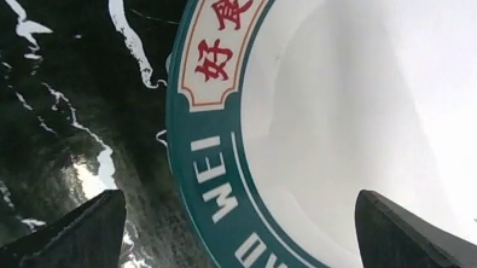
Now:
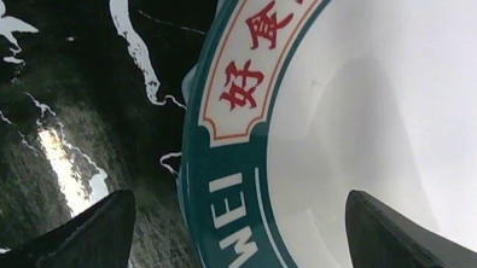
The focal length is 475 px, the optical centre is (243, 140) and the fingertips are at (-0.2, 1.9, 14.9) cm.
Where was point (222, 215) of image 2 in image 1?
[204, 171]
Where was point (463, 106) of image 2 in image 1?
[411, 74]
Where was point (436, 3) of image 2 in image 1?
out of view
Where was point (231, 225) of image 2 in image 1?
[212, 180]
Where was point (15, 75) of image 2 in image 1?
[34, 69]
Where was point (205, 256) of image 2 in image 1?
[191, 207]
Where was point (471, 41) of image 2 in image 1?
[411, 17]
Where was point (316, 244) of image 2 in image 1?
[291, 202]
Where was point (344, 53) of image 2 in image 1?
[301, 32]
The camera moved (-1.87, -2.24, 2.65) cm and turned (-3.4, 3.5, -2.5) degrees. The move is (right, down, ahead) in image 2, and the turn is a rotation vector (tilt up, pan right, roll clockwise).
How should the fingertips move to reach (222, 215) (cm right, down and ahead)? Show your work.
Match in image 1: (204, 171)
Lens distortion: small
With the camera's turn undone = (204, 171) rotated by (3.4, -3.5, 2.5) degrees = (174, 141)
Shift in y = 141 − 215 = -74 px
Pixels from centre = 141 − 140 = 1 px
Depth = (focal length × move down − pixels from centre × move ahead) ÷ shift = (475 × (-2.24) − 1 × 2.65) ÷ (-74) = (-1064 − 2.65) ÷ (-74) = -1066.65 ÷ (-74) = 14.4 cm
Right of the camera = (x − centre x) × depth ÷ focal length = (222 − 243) × 14.4 ÷ 475 = -0.6 cm
Down from the camera = (y − centre y) × depth ÷ focal length = (215 − 140) × 14.4 ÷ 475 = 2.3 cm
From the fingertips = (right, down, depth) − fingertips = (-0.6, 2.3, 14.4) − (-0.2, 1.9, 14.9) = (-0.4, 0.4, -0.5) cm
Between the fingers? yes
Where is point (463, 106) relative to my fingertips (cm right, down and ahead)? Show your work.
Match in image 1: (411, 74)
Lens distortion: small
With the camera's turn undone = (411, 74) rotated by (3.4, -3.5, 2.5) degrees = (384, 53)
Shift in x = 384 − 463 = -79 px
Pixels from centre = 384 − 243 = 141 px
Depth = (focal length × move right − pixels from centre × move ahead) ÷ shift = (475 × (-1.87) − 141 × 2.65) ÷ (-79) = (-888.25 − 373.65) ÷ (-79) = -1261.9 ÷ (-79) = 16.0 cm
Right of the camera = (x − centre x) × depth ÷ focal length = (463 − 243) × 16.0 ÷ 475 = 7.4 cm
Down from the camera = (y − centre y) × depth ÷ focal length = (106 − 140) × 16.0 ÷ 475 = -1.1 cm
From the fingertips = (right, down, depth) − fingertips = (7.4, -1.1, 16.0) − (-0.2, 1.9, 14.9) = (7.6, -3.0, 1.1) cm
Between the fingers? no
